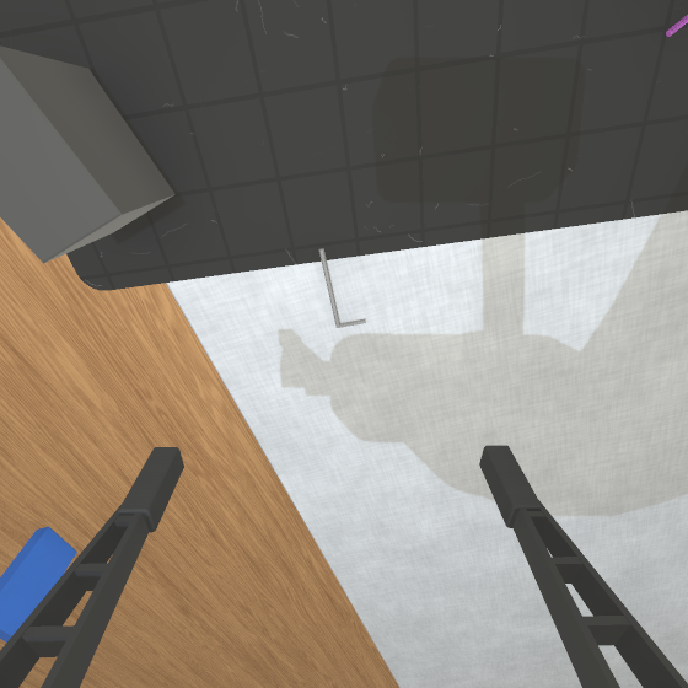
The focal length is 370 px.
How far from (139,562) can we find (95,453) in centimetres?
65.8

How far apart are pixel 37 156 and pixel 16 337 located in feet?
4.136

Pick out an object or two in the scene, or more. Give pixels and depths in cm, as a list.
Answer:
- hex key (332, 295): 23.1 cm
- box (66, 157): 14.2 cm

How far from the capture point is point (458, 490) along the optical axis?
32.7 cm

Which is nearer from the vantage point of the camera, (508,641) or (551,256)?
(551,256)

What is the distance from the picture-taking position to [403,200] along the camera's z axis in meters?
0.207

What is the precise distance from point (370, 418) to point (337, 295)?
104 mm

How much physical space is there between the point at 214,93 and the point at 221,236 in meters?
0.069

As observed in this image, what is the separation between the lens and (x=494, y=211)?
211 mm

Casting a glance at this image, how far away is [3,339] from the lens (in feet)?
3.566

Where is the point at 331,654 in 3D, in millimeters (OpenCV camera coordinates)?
(-73, 1750, 2101)

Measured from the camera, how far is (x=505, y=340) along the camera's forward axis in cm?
25.3

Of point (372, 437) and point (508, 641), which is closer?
point (372, 437)

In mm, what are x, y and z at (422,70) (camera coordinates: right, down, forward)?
(37, -131, 178)

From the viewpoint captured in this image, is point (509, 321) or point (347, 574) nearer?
point (509, 321)

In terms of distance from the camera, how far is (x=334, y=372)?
264 mm

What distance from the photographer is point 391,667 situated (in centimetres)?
50.0

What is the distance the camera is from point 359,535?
0.356m
